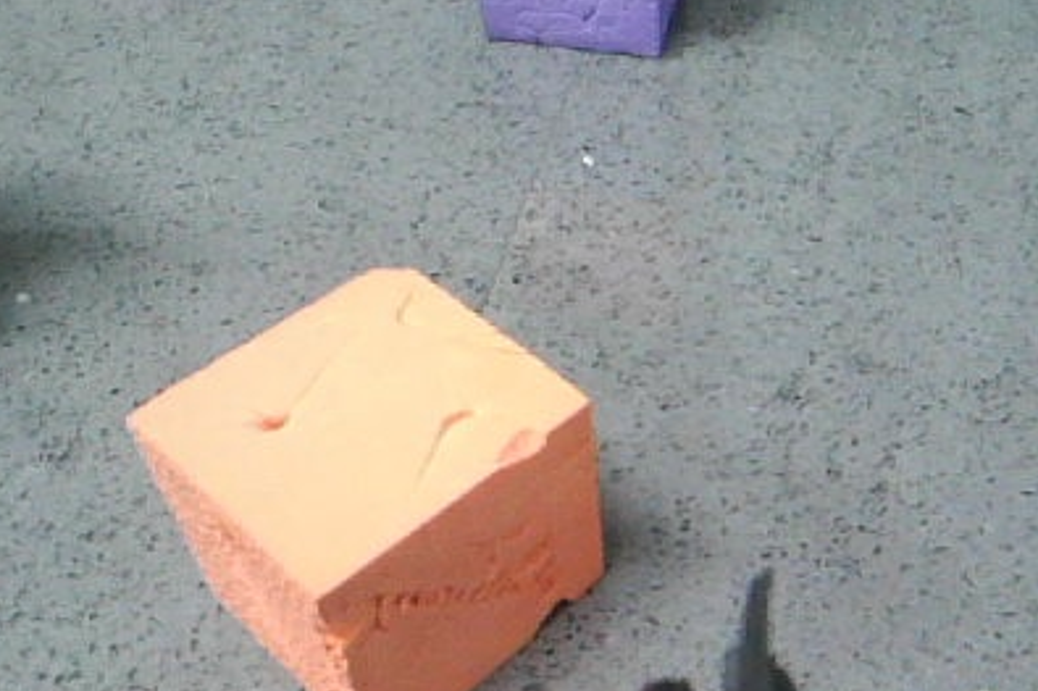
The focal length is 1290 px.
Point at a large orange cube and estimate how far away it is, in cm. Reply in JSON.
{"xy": [379, 471], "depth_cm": 23.3}
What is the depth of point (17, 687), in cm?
27.1
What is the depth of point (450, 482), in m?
0.23
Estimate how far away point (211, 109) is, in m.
0.40
